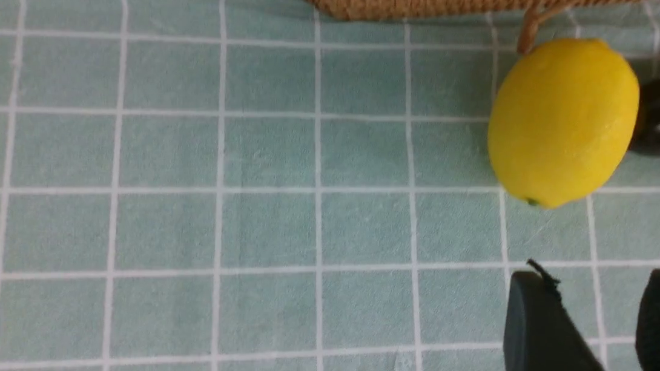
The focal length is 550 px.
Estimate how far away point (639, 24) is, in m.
0.315
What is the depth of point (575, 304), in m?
0.278
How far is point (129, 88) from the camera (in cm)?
26.9
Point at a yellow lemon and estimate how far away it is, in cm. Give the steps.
Pixel: (562, 124)
Opposite edges: (536, 203), (589, 39)
Size in the image = sqrt((589 - 536)^2 + (203 - 39)^2) = 172 px
Real size: about 7.8 cm
Depth = focal length * real size / size in the image = 550 * 7.8 / 172 = 24.9 cm
